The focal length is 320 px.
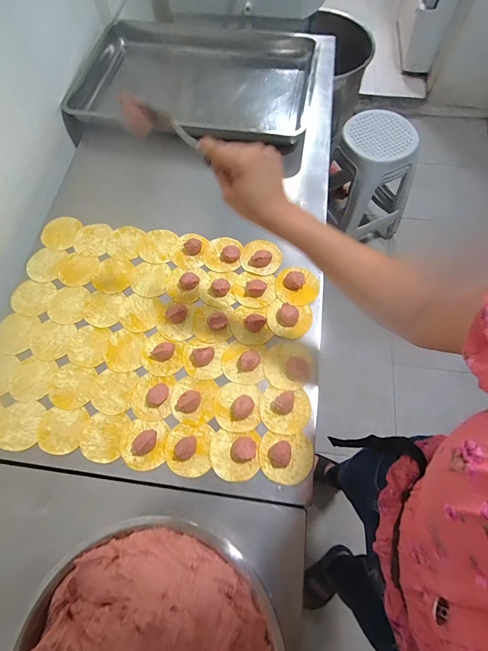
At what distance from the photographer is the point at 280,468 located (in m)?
0.494

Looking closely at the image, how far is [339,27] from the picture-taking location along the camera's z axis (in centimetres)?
127.8

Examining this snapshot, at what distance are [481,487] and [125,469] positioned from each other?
0.463m

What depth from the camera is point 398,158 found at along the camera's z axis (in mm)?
1153

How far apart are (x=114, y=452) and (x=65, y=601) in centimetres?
18.9

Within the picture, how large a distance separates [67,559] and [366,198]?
4.659ft

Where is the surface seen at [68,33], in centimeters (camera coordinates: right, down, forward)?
(-42.0, -69.7, 76.6)

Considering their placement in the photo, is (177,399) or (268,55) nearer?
(177,399)

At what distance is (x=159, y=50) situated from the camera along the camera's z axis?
0.967 meters

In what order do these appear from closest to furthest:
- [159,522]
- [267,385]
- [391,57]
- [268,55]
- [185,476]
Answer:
[159,522] → [185,476] → [267,385] → [268,55] → [391,57]

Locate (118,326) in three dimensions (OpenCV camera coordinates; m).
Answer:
(-0.235, 0.002, 0.598)

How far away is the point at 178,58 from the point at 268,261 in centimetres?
81.9

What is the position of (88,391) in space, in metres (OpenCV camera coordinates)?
(-0.268, 0.114, 0.551)

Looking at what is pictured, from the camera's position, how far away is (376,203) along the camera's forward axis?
5.127ft

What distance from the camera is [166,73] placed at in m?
1.016

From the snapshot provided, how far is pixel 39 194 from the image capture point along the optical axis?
0.721 m

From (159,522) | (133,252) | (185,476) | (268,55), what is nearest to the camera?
(159,522)

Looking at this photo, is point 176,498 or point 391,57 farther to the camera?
point 391,57

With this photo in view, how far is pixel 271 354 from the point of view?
22.22 inches

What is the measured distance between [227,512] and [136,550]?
0.171 meters

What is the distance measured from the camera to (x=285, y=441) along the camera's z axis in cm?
50.4

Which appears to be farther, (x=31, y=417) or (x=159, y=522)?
(x=31, y=417)

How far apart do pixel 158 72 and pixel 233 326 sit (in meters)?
0.939
